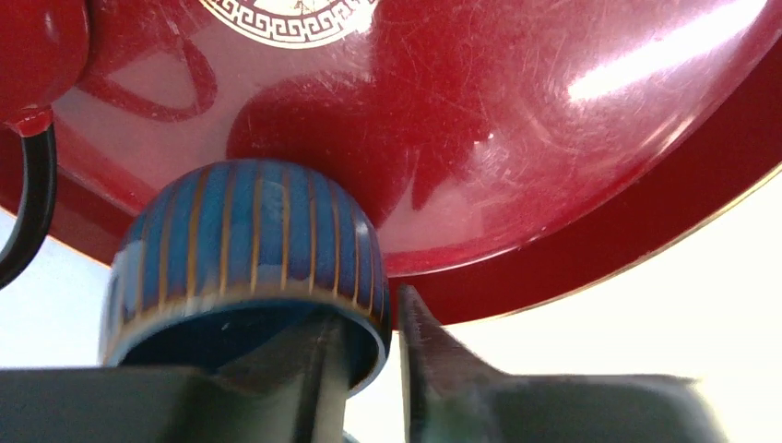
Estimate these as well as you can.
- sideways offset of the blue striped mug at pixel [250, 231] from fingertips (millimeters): left by 31
